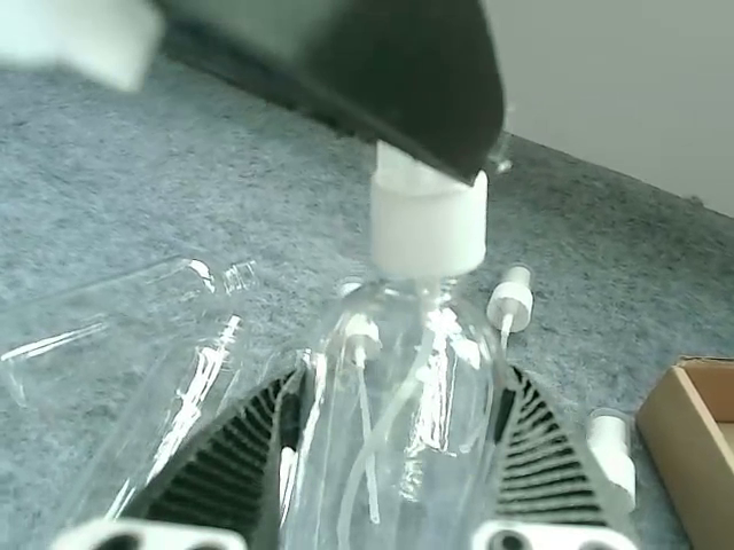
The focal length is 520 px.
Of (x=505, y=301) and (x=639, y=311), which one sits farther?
(x=639, y=311)

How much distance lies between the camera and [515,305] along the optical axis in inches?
10.57

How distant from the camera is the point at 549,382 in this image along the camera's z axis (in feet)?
0.843

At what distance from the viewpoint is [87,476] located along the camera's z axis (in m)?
0.196

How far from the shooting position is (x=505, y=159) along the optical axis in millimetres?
420

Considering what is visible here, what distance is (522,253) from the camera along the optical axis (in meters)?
0.333

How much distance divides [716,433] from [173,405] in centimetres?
21.7

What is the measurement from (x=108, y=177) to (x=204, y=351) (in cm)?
16.5

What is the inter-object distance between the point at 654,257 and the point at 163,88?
40.6 cm

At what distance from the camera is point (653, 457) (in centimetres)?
22.8

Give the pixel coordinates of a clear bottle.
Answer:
[403, 457]

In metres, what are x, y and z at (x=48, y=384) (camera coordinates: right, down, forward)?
(-0.142, 0.047, 0.222)

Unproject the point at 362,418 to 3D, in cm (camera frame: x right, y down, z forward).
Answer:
(-0.4, 3.0, 10.8)

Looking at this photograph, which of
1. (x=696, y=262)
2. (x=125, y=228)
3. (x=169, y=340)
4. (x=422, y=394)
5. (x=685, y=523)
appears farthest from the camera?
(x=696, y=262)

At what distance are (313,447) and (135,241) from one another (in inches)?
8.98

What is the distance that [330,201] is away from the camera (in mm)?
350

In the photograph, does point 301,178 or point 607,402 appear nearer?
point 607,402

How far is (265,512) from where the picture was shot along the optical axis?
0.274 ft
